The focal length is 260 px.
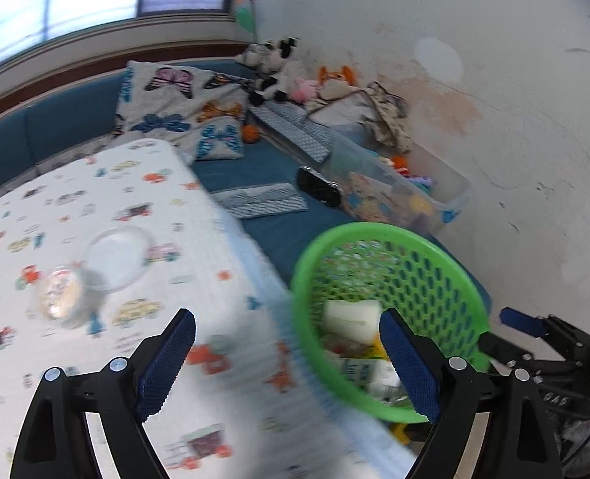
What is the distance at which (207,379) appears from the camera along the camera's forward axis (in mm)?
181

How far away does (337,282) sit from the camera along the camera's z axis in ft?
1.294

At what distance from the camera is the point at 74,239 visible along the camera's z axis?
23.9cm

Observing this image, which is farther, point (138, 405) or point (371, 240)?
point (371, 240)

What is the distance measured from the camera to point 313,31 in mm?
943

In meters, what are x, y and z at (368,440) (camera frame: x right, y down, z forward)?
(0.063, 0.168, 0.162)

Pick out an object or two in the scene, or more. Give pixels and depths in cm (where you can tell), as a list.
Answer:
- clear lid (117, 259)
- green basket (425, 250): 35.4 cm
- small round cup (60, 299)
- tabletop (75, 191): 29.5 cm

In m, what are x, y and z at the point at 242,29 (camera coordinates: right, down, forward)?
(-0.328, -1.396, 1.275)

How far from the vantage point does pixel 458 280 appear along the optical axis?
1.057 ft

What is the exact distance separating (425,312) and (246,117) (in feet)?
3.704

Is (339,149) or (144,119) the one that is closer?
(339,149)

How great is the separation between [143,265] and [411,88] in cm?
95.3

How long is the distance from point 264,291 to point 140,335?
12.8 cm

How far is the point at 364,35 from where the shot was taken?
0.774 m

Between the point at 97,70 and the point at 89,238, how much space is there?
1.257 m

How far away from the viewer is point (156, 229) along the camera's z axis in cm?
28.0

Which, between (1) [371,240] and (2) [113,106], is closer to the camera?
(1) [371,240]

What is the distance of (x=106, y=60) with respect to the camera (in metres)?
0.805
